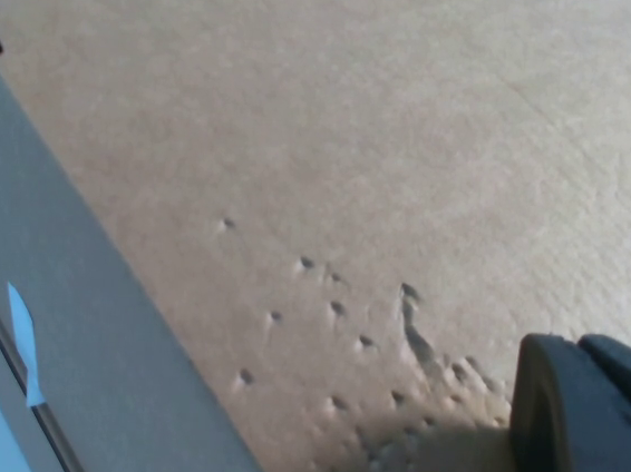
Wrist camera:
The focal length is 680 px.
In the actual world, the spot at pixel column 578, row 379 is how far from the spot at pixel column 532, row 347? Answer in millimeters.
Answer: 14 millimeters.
What's the z-distance of the spot at pixel column 532, row 347 from the camera?
A: 180 millimeters
B: 293 millimeters
C: 68 millimeters
D: 111 millimeters
Answer: D: 111 millimeters
What's the distance from my viewpoint to the spot at pixel column 569, row 364?
A: 102 millimeters
B: 57 millimeters
Answer: A: 102 millimeters
I'd like the distance from the camera to the spot at pixel column 615, row 395.
A: 94 millimeters
B: 50 millimeters
Answer: A: 94 millimeters
What's the depth to the spot at pixel column 578, row 379?
A: 172 millimeters
B: 98 millimeters
Answer: B: 98 millimeters
How far away from the viewer does the spot at pixel column 525, row 367 sit?
A: 113 millimeters
B: 67 millimeters
Answer: A: 113 millimeters
